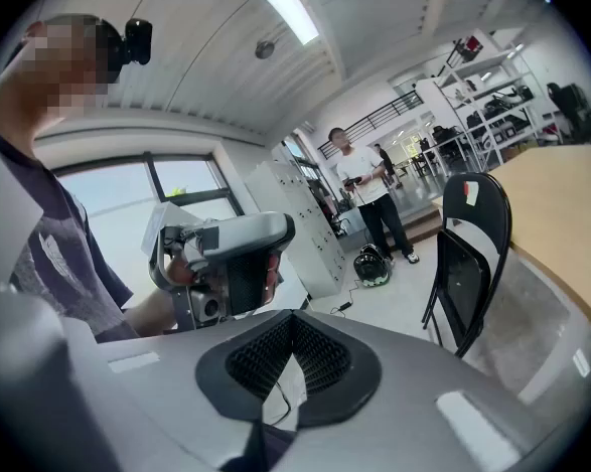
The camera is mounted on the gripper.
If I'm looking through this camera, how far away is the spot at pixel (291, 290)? 1.83 metres
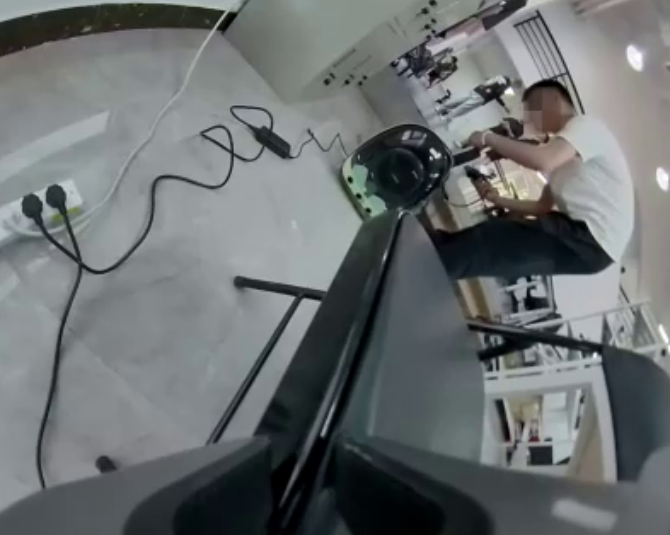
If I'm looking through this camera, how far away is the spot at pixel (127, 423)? 0.29 metres
